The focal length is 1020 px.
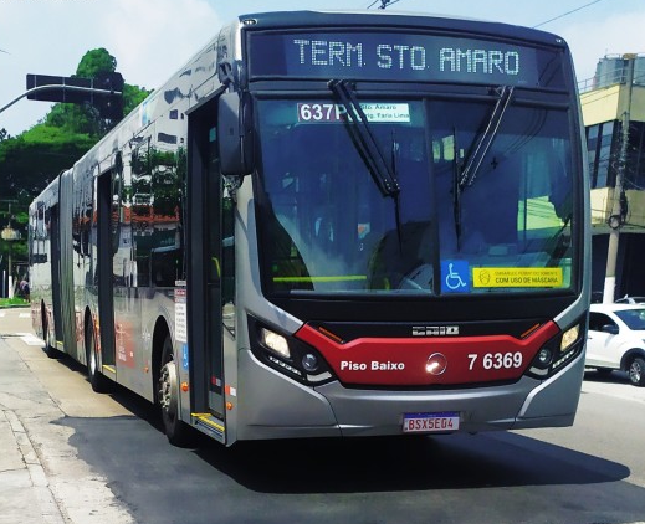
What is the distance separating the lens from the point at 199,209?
337 inches

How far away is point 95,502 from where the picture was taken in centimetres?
744

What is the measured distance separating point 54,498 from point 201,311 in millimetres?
1986

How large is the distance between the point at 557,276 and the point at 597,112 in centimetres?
3963

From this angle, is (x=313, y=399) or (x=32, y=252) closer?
(x=313, y=399)

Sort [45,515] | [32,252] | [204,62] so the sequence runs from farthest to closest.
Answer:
[32,252] > [204,62] > [45,515]

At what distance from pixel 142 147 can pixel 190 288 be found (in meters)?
2.67

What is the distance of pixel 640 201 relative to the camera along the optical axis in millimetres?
45000

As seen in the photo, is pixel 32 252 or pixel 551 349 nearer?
pixel 551 349

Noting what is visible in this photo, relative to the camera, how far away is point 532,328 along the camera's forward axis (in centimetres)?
762

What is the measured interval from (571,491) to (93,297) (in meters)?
7.88

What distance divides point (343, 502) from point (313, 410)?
0.79 metres

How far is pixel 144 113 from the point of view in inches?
425

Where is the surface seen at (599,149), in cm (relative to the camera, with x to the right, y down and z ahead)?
(1238, -503, 4550)

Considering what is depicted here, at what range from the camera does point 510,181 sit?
301 inches

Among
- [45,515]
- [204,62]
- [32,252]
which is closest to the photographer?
[45,515]

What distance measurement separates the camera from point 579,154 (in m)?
7.99

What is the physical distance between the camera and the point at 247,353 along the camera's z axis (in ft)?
23.8

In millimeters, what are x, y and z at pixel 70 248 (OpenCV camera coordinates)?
(-4047, -209, 16235)

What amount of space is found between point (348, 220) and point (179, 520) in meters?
2.39

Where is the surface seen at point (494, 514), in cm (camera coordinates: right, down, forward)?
(118, 174, 704)

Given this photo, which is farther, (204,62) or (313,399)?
(204,62)

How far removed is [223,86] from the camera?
25.2 feet
